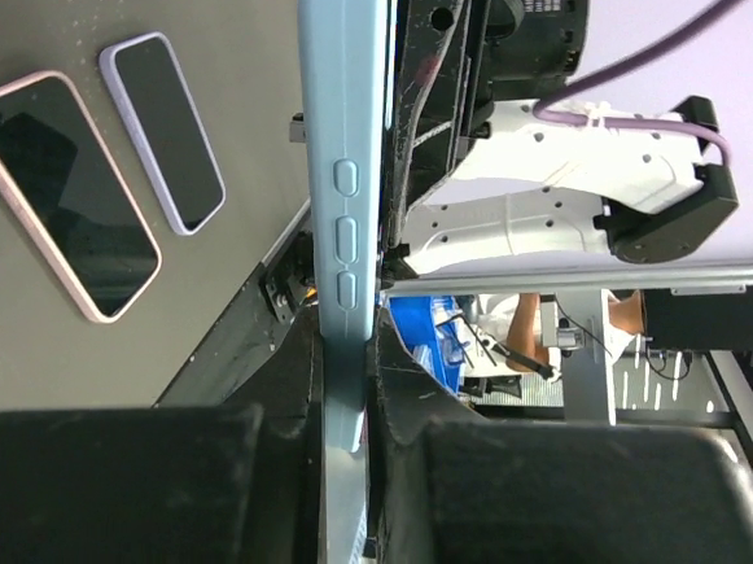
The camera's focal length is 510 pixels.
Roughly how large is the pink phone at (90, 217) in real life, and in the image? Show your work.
Actual span ~ 15.5 cm
Opposite edges: (1, 88), (142, 291)
Apparent span = sqrt((142 - 1)**2 + (291 - 88)**2) = 247 px
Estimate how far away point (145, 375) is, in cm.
37.3
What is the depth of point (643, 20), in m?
0.662
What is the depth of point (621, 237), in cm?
43.8
